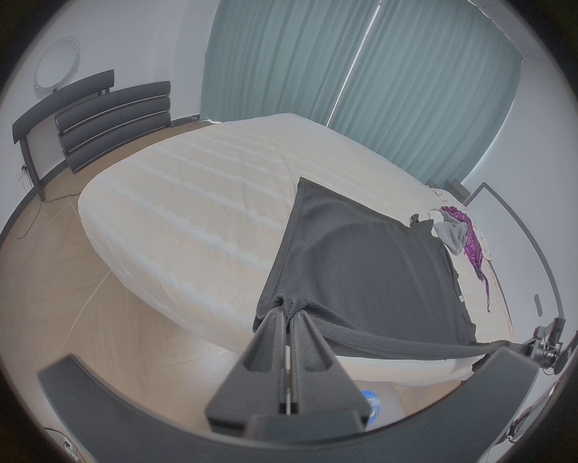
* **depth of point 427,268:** 0.32 m
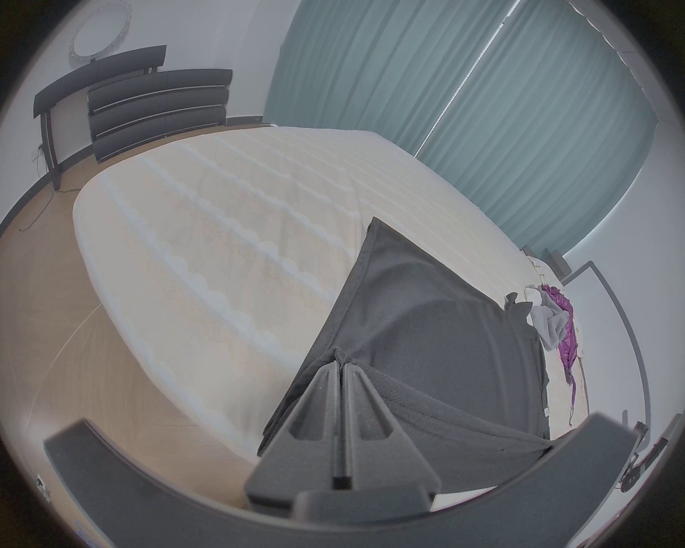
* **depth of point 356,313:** 0.19 m
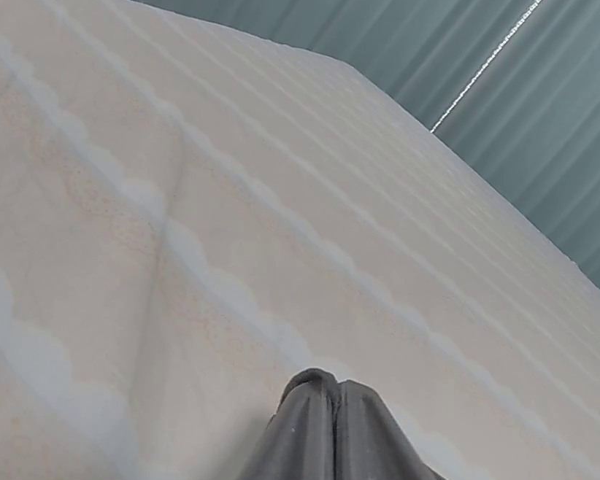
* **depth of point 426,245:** 0.32 m
